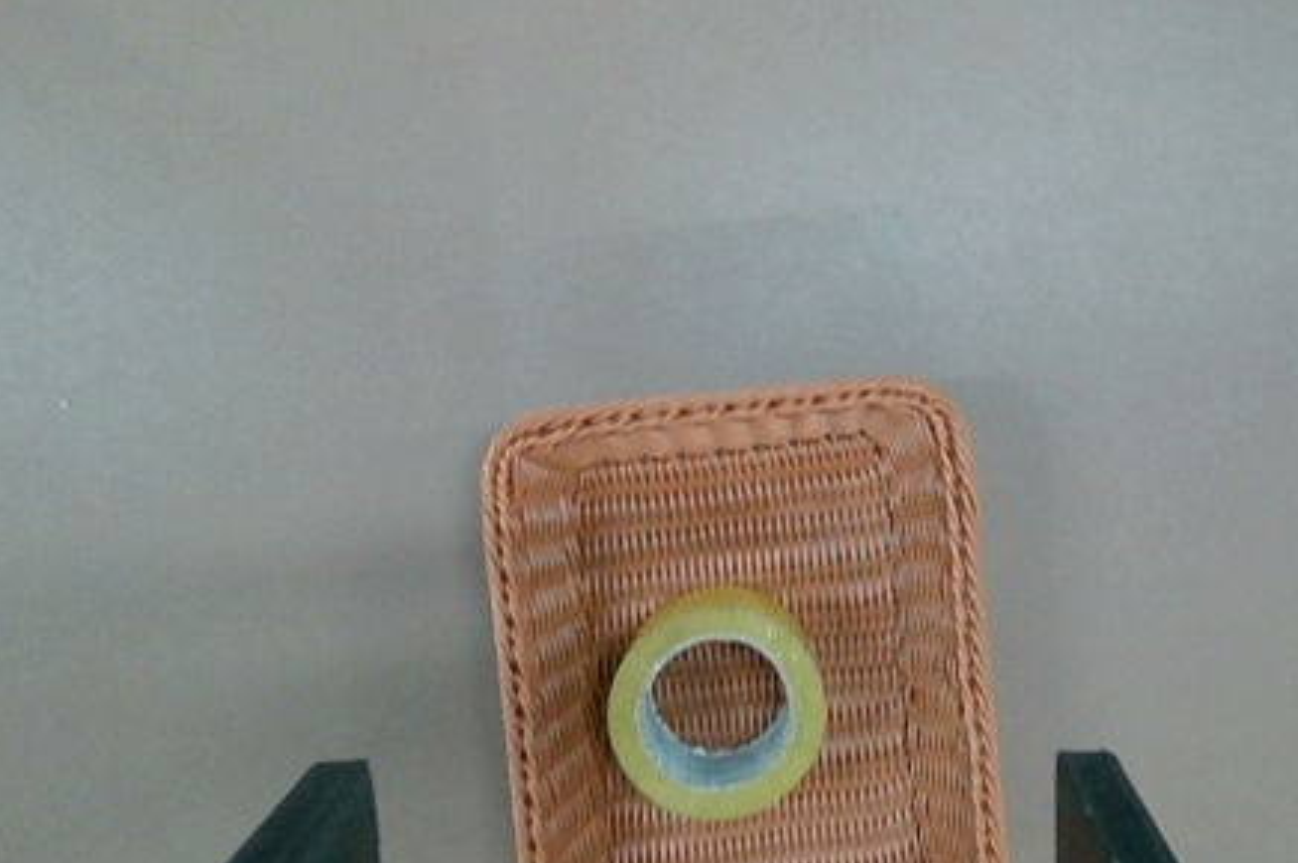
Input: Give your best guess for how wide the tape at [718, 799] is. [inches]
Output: approximately 4.4 in
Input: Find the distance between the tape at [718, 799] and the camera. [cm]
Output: approximately 59.7 cm
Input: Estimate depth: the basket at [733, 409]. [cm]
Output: approximately 58.4 cm
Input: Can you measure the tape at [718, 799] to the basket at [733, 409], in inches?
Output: approximately 8.0 in
